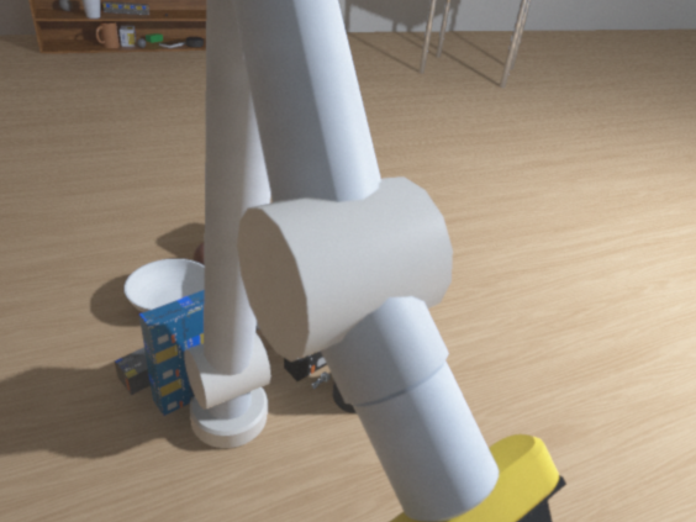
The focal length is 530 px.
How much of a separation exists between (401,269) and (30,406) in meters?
0.720

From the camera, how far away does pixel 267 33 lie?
0.291 meters

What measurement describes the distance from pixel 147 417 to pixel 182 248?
445 mm

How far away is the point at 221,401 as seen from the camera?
0.686m

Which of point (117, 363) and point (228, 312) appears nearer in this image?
point (228, 312)

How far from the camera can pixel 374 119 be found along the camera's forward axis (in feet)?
6.255

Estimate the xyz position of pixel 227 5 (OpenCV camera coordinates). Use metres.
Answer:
(-0.086, -0.183, 0.370)

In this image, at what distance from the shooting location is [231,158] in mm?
454

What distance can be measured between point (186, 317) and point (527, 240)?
885mm

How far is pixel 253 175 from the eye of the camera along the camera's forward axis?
0.472 meters

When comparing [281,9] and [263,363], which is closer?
[281,9]

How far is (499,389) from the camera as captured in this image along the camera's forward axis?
87.5cm

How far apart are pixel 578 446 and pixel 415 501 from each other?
24.48 inches

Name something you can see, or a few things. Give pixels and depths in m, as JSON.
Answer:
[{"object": "bowl", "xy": [163, 283], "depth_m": 1.000}, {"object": "box", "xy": [170, 348], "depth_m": 0.707}]

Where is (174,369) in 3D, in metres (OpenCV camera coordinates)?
(-0.243, 0.152, 0.731)

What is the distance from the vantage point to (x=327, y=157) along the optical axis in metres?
0.274

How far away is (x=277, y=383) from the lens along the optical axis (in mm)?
837

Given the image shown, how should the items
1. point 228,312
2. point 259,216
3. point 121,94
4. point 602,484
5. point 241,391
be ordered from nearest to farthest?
point 259,216
point 228,312
point 241,391
point 602,484
point 121,94
